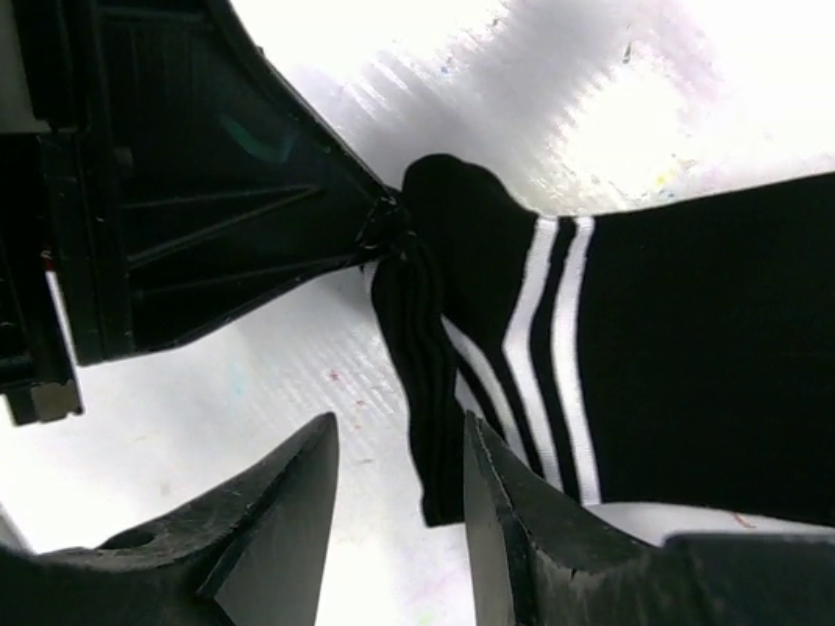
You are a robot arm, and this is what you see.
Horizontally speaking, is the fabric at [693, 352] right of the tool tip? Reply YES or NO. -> YES
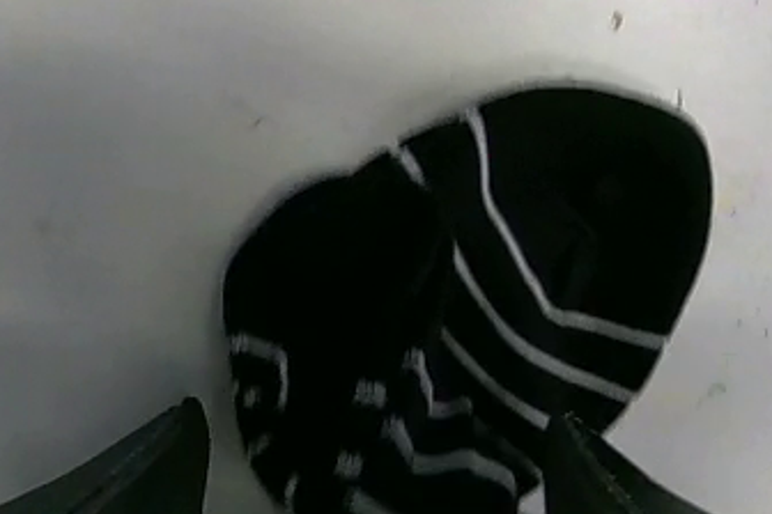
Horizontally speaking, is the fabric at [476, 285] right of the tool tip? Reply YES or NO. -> YES
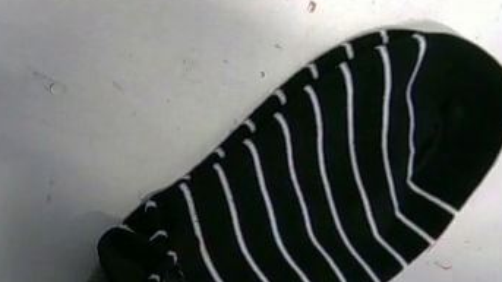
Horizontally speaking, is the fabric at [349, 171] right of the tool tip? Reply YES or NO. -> YES
